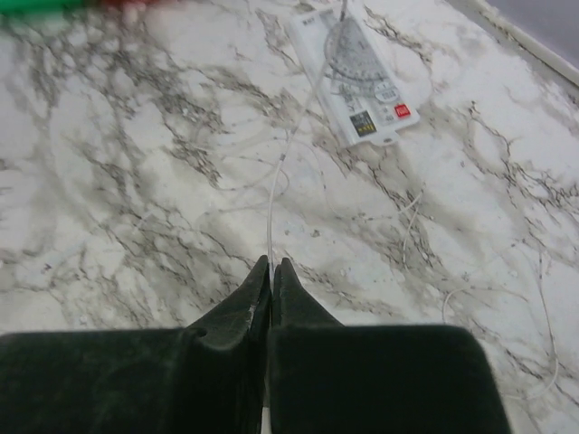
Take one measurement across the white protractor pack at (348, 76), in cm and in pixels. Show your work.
Actual span: about 8.1 cm
Edges: (316, 95), (383, 58)
Span in the image = sqrt((383 - 316)^2 + (95 - 58)^2) = 77 px
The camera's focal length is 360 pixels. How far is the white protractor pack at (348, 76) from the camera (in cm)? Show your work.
Depth = focal length * actual span / span in the image = 360 * 8.1 / 77 = 37.9 cm
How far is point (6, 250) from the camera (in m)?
0.33
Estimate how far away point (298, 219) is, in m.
0.32
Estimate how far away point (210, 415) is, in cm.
4.7
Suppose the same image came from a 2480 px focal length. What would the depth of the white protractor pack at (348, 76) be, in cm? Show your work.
Depth = focal length * actual span / span in the image = 2480 * 8.1 / 77 = 260.9 cm
